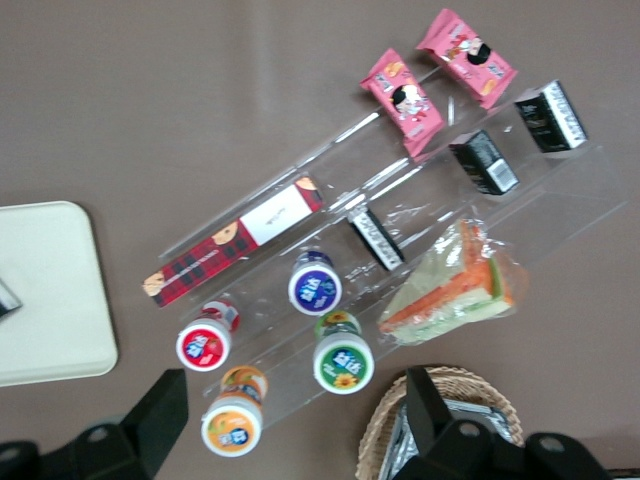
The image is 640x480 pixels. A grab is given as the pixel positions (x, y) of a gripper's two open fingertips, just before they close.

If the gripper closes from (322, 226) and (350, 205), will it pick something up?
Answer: No

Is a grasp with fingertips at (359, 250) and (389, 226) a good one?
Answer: Yes

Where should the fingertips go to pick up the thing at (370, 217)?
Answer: [[356, 250], [390, 224]]

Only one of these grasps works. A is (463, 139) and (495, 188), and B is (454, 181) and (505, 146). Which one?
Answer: B

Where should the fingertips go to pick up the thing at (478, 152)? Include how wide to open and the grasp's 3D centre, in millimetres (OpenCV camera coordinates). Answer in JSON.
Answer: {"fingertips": [[475, 124], [487, 200]], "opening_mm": 88, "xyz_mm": [182, -90, 443]}

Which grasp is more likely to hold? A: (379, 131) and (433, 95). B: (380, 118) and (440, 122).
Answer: A

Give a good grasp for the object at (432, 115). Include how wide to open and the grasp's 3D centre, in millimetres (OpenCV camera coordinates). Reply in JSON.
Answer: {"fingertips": [[378, 131], [422, 77]], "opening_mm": 88, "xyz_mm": [99, -177, 501]}

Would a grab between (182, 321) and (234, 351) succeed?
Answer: Yes

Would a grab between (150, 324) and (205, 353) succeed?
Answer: No

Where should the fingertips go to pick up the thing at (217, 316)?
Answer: [[179, 318], [238, 351]]

